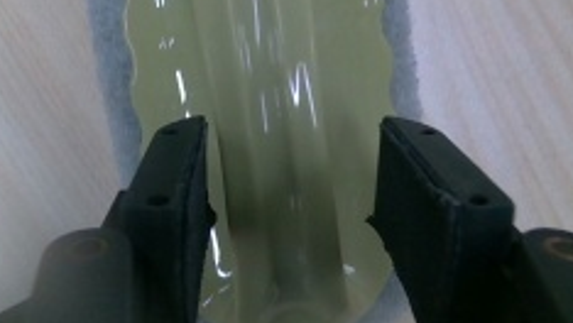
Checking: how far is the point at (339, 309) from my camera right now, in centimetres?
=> The depth is 13.3 cm.
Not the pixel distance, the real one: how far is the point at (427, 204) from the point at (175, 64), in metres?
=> They're about 0.068 m apart.
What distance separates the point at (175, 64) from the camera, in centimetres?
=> 12.2 cm or so.
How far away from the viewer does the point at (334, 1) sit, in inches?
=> It's 4.7 in away.
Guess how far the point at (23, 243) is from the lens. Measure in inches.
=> 6.3 in from the camera.
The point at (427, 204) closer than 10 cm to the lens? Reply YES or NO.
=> YES
